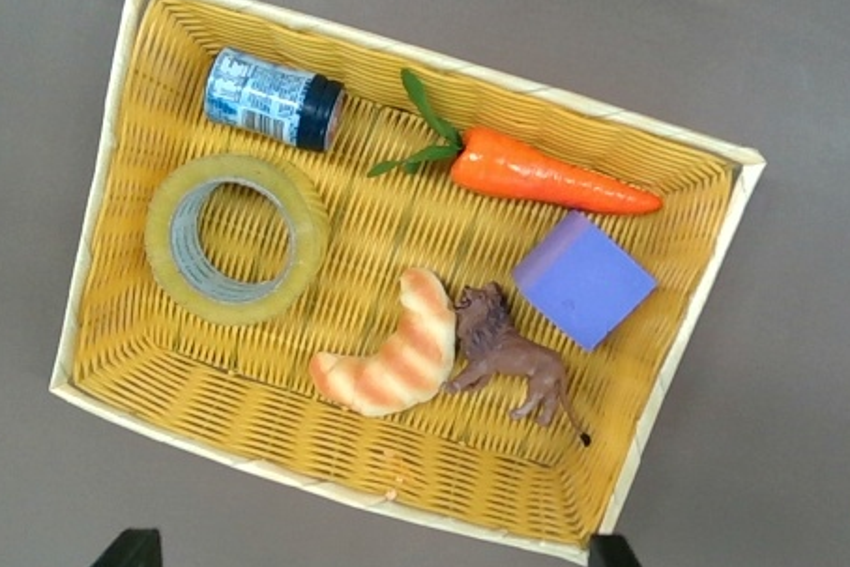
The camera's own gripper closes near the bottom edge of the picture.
Along the approach axis only, how far from the fingertips to the purple block? A rough figure will do. Use a full sentence. -> The gripper's remaining advance to be level with the purple block is 29 cm.
Which direction and how far sideways to align the fingertips with the purple block? A rough figure will do. Use a full sentence. -> Laterally, the purple block lies away from the gripper tips by 11 cm right.
How much higher or lower than the tool line is the purple block, as seen by the wrist camera? A rough figure will do. Use a full sentence. -> For the arm to point straight at the purple block, its up/down shift in the gripper's own frame is 3 cm up.
